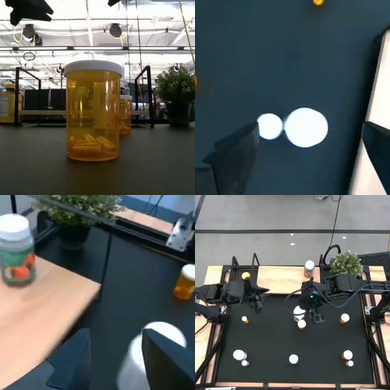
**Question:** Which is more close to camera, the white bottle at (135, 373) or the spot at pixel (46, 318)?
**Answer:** The white bottle at (135, 373)

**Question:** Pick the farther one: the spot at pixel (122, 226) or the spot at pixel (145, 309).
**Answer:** The spot at pixel (122, 226)

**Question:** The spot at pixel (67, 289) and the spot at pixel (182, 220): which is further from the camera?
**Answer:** The spot at pixel (182, 220)

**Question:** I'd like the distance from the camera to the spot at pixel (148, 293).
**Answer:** 55.1 cm

